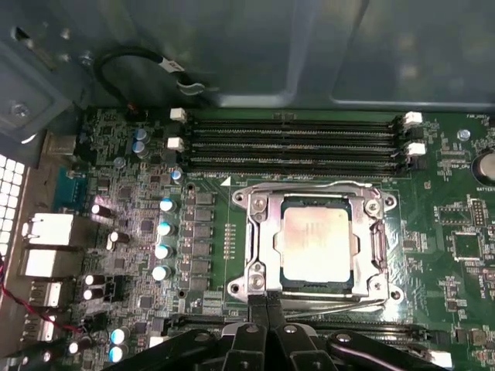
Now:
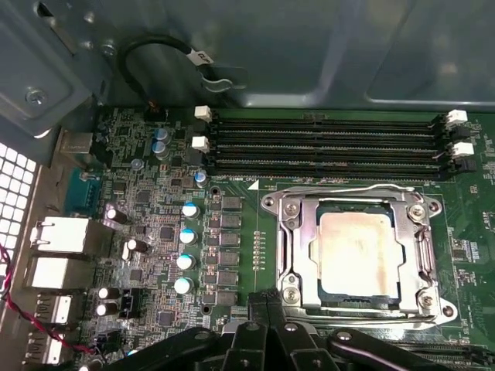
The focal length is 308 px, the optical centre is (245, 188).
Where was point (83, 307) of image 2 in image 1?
[72, 292]
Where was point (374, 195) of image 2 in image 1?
[336, 190]
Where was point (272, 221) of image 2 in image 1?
[242, 214]
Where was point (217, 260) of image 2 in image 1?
[191, 250]
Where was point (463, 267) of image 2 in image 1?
[412, 256]
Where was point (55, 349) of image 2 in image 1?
[48, 328]
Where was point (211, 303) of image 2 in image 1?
[186, 288]
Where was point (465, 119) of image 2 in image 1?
[419, 121]
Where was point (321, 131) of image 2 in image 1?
[289, 130]
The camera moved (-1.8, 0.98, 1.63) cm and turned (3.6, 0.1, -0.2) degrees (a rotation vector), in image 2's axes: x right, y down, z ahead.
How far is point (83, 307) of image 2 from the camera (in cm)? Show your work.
In image 1: (72, 292)
Lens distortion: small
Without the rotation = (72, 292) rotated by (-3.6, -0.1, 0.2) degrees = (67, 314)
Parallax in x = 67 - 83 = -16 px
Pixels from centre = 67 - 245 = -178 px
Depth = (focal length * move right - pixels from centre * move ahead) / parallax = (308 * (-1.8) - (-178) * 1.63) / (-16) = (-554.4 - (-290.14)) / (-16) = -264.26 / (-16) = 16.5 cm
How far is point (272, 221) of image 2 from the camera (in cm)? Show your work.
In image 1: (242, 214)
Lens distortion: small
Without the rotation = (242, 214) rotated by (-3.6, -0.1, 0.2) degrees = (241, 234)
Parallax in x = 241 - 272 = -31 px
Pixels from centre = 241 - 245 = -4 px
Depth = (focal length * move right - pixels from centre * move ahead) / parallax = (308 * (-1.8) - (-4) * 1.63) / (-31) = (-554.4 - (-6.52)) / (-31) = -547.88 / (-31) = 17.7 cm
